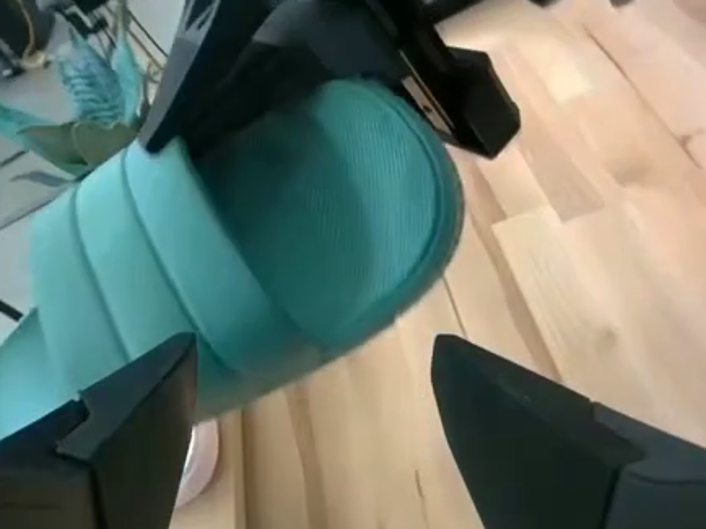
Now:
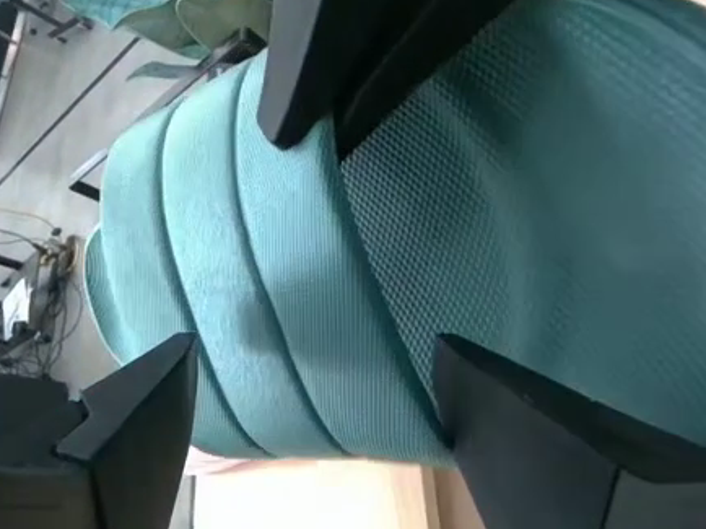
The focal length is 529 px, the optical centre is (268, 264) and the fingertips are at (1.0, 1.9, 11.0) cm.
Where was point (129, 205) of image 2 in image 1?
[52, 252]
